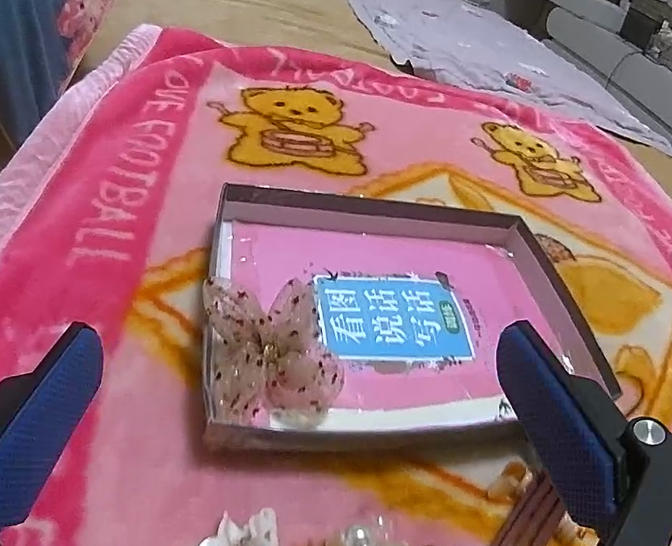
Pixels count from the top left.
the flat box @ (543, 258) to pixel (311, 115) dist - 0.344m
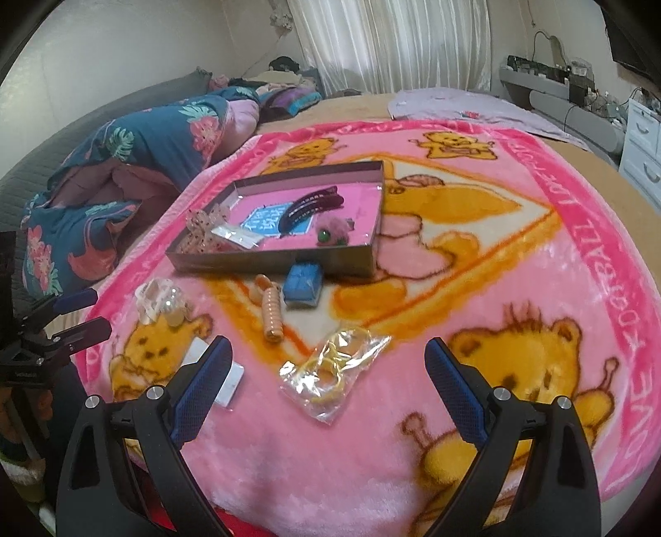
the blue box @ (303, 282) to pixel (161, 113) dist - 0.671m
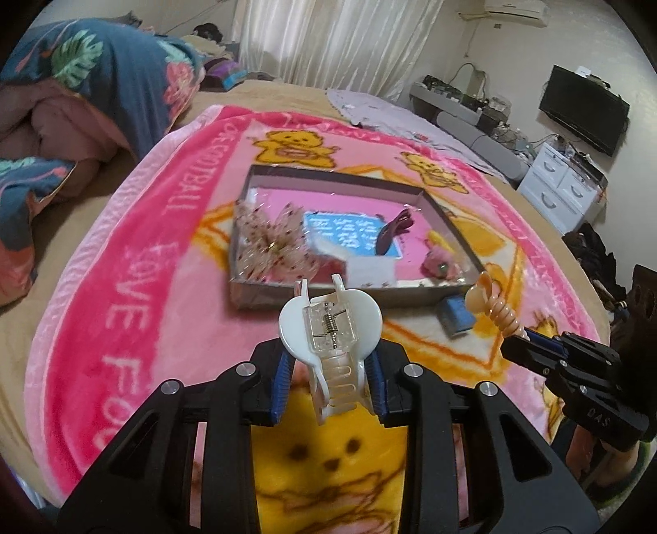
the sheer bow @ (273, 251) to pixel (492, 205) dist - 0.645m
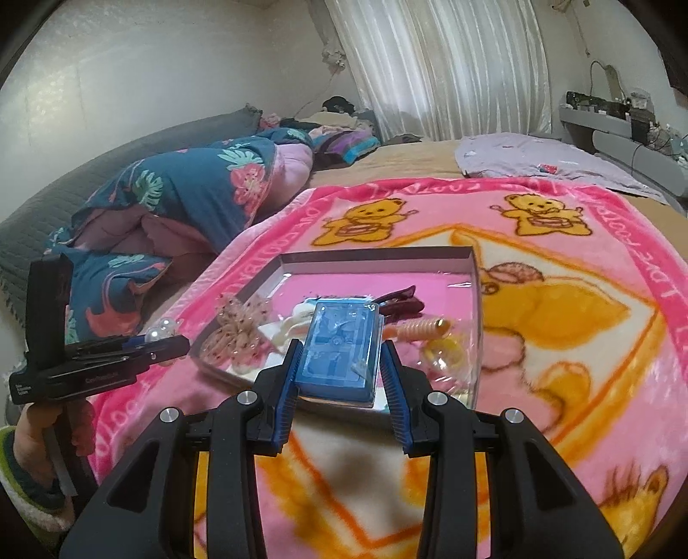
the small blue packet @ (339, 344) to pixel (427, 420) dist - 0.050m
